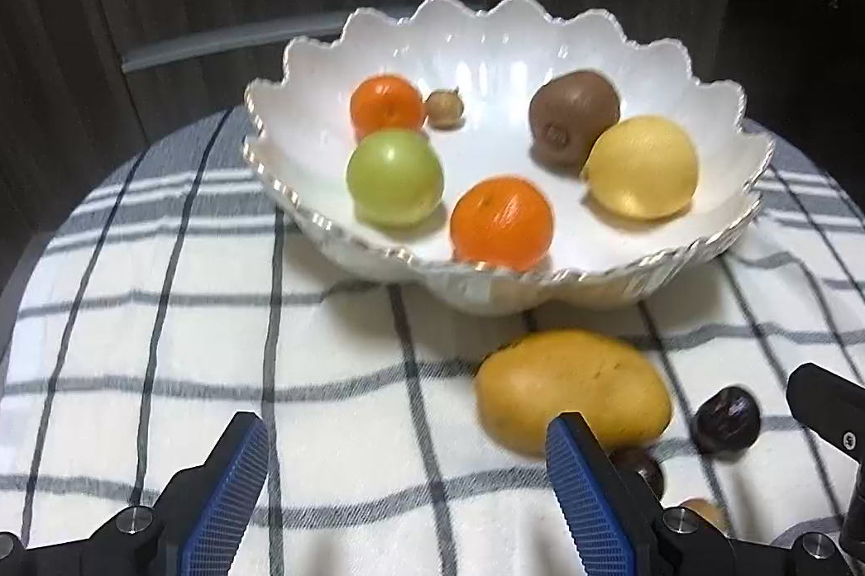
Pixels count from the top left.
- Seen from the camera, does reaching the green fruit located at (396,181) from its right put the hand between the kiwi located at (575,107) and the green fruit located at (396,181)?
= yes
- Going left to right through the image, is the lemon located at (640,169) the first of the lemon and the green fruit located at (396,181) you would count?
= no
